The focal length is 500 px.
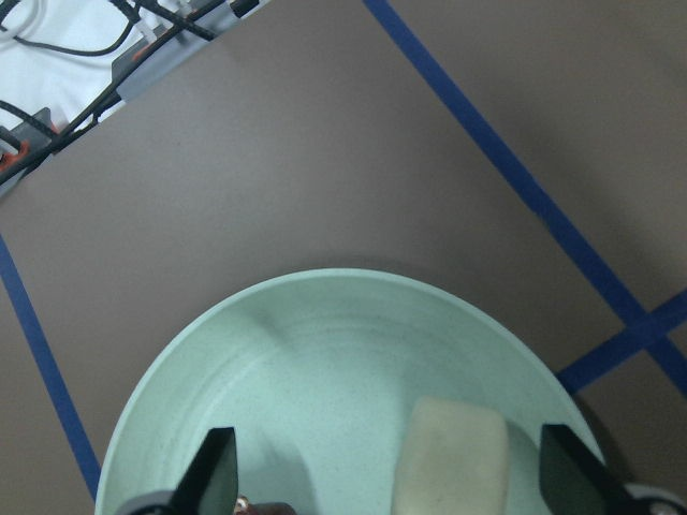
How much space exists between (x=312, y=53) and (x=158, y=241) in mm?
125

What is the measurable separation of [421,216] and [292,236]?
6.2 centimetres

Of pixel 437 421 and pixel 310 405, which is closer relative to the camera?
pixel 437 421

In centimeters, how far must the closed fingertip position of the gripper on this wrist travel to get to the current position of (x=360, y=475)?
5.5

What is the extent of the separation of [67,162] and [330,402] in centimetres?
19.7

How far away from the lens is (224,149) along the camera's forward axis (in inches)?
10.05

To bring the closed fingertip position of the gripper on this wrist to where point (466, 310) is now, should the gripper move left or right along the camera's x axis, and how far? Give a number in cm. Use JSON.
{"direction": "right", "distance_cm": 3.3}

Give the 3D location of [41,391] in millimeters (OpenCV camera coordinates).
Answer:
(-154, 67, 248)

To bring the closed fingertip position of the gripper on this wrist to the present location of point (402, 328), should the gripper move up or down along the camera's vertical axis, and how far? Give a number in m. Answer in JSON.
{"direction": "up", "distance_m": 0.028}

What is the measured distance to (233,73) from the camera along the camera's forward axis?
0.867ft

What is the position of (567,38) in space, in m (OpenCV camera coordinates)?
(0.102, -0.102, 0.230)

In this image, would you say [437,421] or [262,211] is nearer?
[437,421]

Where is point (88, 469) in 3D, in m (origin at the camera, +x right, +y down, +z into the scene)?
(-0.123, 0.101, 0.234)

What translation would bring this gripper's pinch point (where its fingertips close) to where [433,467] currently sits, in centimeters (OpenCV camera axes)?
(1.8, 1.5, 1.2)

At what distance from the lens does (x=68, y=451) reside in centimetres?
23.8

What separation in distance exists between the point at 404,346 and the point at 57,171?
213mm

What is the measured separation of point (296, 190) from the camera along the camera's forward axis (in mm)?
242

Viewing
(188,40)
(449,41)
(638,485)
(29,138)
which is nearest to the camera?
(638,485)

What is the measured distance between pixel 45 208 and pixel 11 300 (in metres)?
0.05

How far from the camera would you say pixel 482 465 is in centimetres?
17.1

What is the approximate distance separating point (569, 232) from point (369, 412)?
0.376ft

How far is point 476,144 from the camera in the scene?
22.9 centimetres

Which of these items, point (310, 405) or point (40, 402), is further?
point (40, 402)

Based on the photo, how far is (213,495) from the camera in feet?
0.40

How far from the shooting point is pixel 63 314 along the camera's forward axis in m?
0.25

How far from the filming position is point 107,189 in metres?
0.27

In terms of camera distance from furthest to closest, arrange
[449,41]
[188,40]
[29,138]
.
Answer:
[29,138], [188,40], [449,41]
